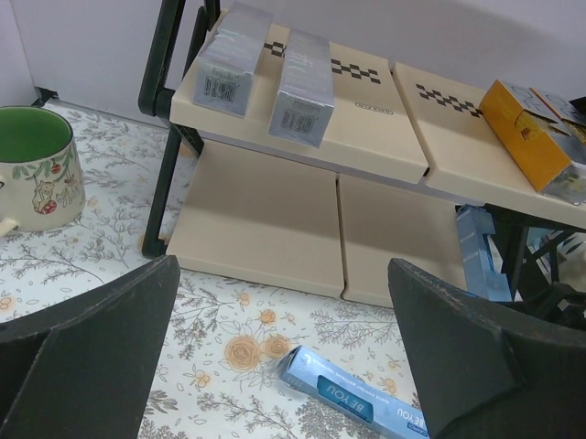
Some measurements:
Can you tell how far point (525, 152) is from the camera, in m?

0.369

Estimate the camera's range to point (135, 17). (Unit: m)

0.520

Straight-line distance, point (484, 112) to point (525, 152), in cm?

10.8

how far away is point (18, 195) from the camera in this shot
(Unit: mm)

382

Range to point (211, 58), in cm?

26.3

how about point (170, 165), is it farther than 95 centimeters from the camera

no

